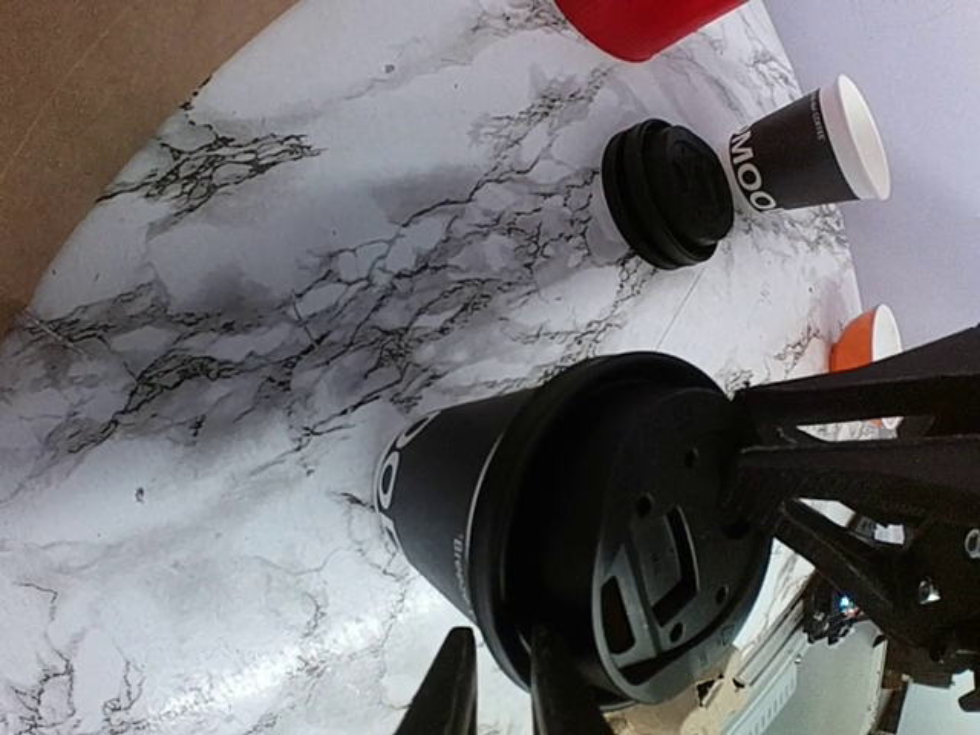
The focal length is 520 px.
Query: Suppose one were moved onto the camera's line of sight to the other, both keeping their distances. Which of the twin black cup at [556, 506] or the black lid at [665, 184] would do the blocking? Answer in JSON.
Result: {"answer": "the twin black cup"}
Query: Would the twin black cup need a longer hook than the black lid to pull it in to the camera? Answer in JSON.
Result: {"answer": "no"}
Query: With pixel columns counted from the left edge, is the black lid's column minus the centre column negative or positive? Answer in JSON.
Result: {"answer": "positive"}
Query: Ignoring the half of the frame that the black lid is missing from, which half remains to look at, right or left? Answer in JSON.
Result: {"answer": "right"}
